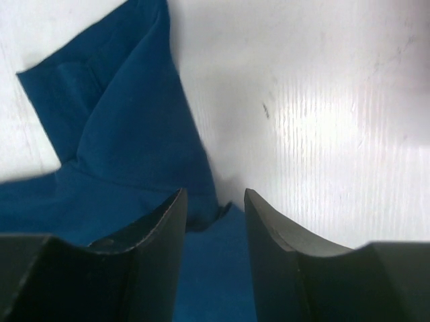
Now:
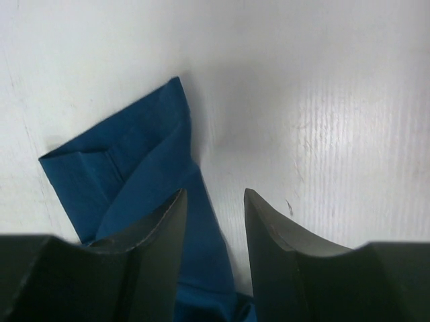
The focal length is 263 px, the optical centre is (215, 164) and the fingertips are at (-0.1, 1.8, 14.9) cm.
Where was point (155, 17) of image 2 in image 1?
out of view
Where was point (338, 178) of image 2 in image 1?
[309, 77]
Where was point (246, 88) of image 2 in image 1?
out of view
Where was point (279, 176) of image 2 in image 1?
[255, 78]
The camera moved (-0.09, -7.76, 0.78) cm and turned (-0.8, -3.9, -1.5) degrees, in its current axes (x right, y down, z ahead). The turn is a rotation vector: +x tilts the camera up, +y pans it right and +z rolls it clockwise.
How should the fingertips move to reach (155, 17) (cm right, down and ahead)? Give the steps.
In image 1: out of view, so can't triangulate
Depth: about 17.7 cm
Right of the camera: about -4.1 cm
Down from the camera: about -10.1 cm
Offset = (right, down, depth) - fingertips = (-4.1, -10.1, 17.7) - (-0.1, 1.8, 14.9) = (-4.0, -11.9, 2.8) cm
If I closed now, would that point be between the fingertips? no
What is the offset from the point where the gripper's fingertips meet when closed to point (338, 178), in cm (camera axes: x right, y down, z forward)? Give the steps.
In image 1: (309, 77)
Lens distortion: small
With the camera's turn undone = (309, 77) rotated by (0.8, 3.9, 1.5) degrees = (333, 73)
Shift in y = 73 - 178 = -105 px
Pixels from centre = 73 - 164 = -91 px
Depth = (focal length * move down - pixels from centre * move ahead) / shift = (263 * (-7.76) - (-91) * 0.78) / (-105) = (-2040.88 - (-70.98)) / (-105) = -1969.9 / (-105) = 18.8 cm
Right of the camera = (x - centre x) * depth / focal length = (338 - 215) * 18.8 / 263 = 8.8 cm
Down from the camera = (y - centre y) * depth / focal length = (178 - 164) * 18.8 / 263 = 1.0 cm
Offset = (right, down, depth) - fingertips = (8.8, 1.0, 18.8) - (-0.1, 1.8, 14.9) = (8.9, -0.8, 3.9) cm
If I closed now, would that point be between the fingertips? no
